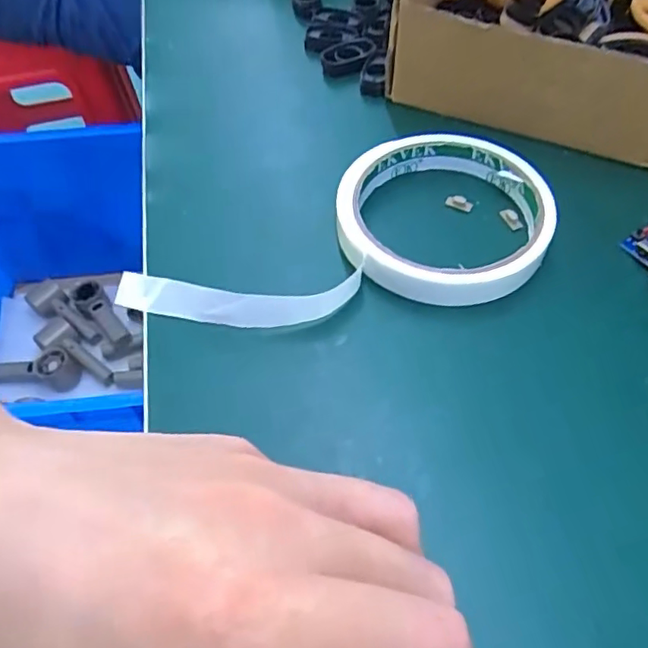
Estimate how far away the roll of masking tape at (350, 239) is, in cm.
26.1
